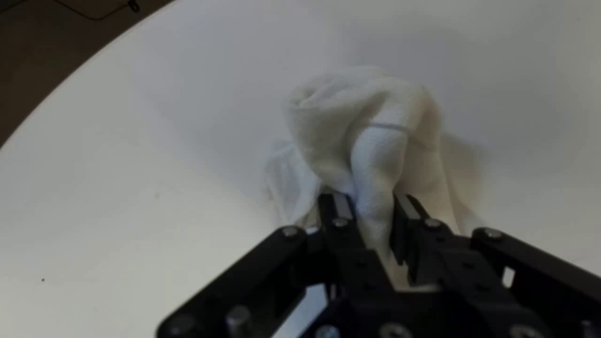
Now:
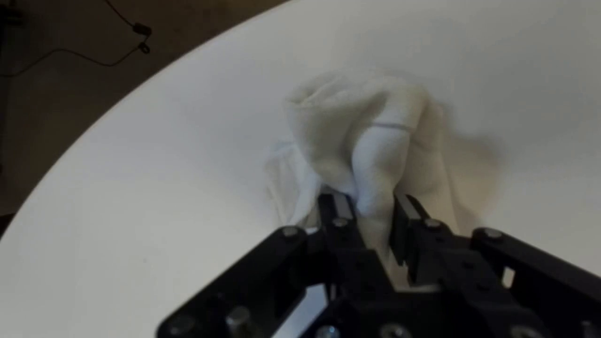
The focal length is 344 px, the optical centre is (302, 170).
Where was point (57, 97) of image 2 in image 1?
[31, 49]
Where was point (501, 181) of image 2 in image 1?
[549, 131]
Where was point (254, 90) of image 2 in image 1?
[300, 15]
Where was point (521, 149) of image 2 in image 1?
[574, 99]
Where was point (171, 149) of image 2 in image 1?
[198, 74]
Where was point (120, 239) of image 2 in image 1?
[131, 170]
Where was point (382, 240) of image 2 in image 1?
moved
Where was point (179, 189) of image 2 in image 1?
[203, 120]
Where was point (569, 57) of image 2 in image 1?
out of view
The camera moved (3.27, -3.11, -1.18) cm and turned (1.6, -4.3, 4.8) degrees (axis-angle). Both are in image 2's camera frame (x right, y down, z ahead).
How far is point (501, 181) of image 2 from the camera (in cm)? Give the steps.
In image 1: (549, 131)
Lens distortion: small
Corrected for the turn = (549, 131) rotated by (-1.6, 4.3, -4.8) degrees = (585, 116)
Shift in x = 585 - 501 = 84 px
Pixels from centre = 585 - 302 = 283 px
Depth = (focal length * move right - pixels from centre * move ahead) / shift = (344 * 3.27 - 283 * (-1.18)) / 84 = (1124.88 - (-333.94)) / 84 = 1458.82 / 84 = 17.4 cm
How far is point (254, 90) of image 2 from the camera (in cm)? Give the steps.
In image 1: (300, 15)
Lens distortion: small
Corrected for the turn = (300, 15) rotated by (-1.6, 4.3, -4.8) degrees = (313, 26)
Shift in y = 26 - 90 = -64 px
Pixels from centre = 26 - 170 = -144 px
Depth = (focal length * move down - pixels from centre * move ahead) / shift = (344 * (-3.11) - (-144) * (-1.18)) / (-64) = (-1069.84 - 169.92) / (-64) = -1239.76 / (-64) = 19.4 cm
